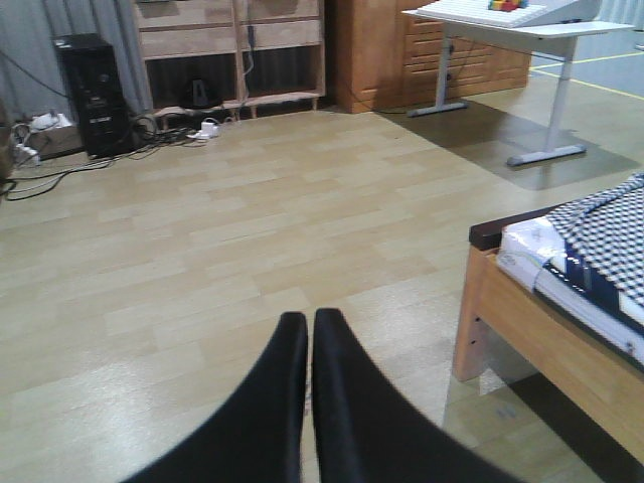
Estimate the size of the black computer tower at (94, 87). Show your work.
True span ≈ 69.5 cm
Opposite edges: (80, 34), (113, 155)
Apparent span = √((113 - 80)² + (155 - 34)²) = 125 px
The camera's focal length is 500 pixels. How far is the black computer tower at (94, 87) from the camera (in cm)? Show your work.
Distance = focal length · true span / apparent span = 500 · 69.5 / 125 = 278.0 cm
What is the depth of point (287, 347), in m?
0.096
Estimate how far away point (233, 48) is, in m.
3.158
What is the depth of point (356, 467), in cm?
6.0
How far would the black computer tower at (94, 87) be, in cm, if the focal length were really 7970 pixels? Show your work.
Distance = focal length · true span / apparent span = 7970 · 69.5 / 125 = 4431.3 cm
